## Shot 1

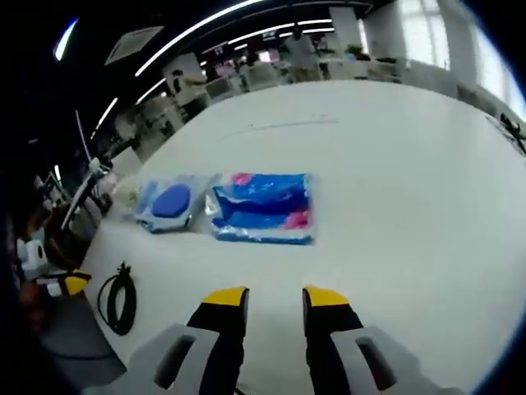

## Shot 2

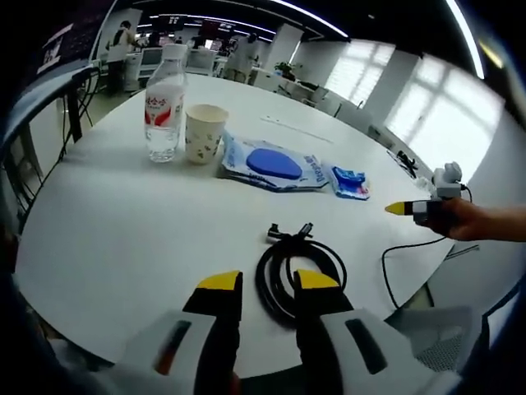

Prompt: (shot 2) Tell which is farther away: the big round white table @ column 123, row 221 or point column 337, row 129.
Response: Point column 337, row 129.

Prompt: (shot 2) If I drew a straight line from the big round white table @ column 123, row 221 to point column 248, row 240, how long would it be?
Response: ~155mm.

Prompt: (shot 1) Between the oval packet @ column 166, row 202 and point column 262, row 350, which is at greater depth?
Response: The oval packet @ column 166, row 202.

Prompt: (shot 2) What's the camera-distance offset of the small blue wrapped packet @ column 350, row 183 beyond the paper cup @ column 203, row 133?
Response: ~173mm.

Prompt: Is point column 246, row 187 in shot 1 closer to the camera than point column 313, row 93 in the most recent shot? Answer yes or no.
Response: Yes.

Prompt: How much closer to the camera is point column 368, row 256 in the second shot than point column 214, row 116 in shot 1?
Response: 437mm.

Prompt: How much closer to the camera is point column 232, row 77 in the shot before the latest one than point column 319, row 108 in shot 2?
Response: 837mm.

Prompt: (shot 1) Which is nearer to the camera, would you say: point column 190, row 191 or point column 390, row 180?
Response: Point column 390, row 180.

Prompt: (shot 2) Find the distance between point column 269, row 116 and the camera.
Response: ~560mm.

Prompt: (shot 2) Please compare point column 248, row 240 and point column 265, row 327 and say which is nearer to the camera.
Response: Point column 265, row 327.

